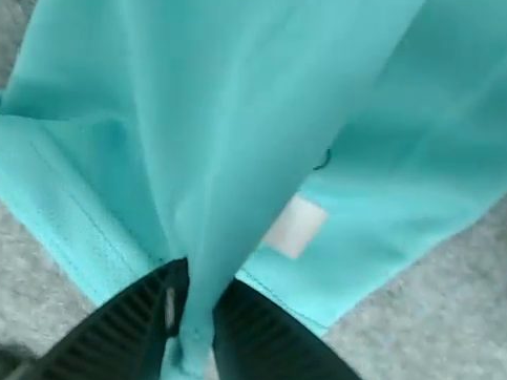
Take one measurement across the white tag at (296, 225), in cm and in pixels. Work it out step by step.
Real span: about 2.2 cm
Edge pixels: (279, 251), (312, 203)
Span in the image = sqrt((312 - 279)^2 + (251 - 203)^2) = 58 px
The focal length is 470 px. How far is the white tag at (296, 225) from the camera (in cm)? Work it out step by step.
Distance from the camera = focal length * real span / span in the image = 470 * 2.2 / 58 = 17.8 cm
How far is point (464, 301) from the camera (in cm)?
19.0
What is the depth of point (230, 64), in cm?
14.8
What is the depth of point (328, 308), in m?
0.176
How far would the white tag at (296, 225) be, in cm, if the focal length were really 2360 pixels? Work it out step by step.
Distance from the camera = focal length * real span / span in the image = 2360 * 2.2 / 58 = 89.5 cm
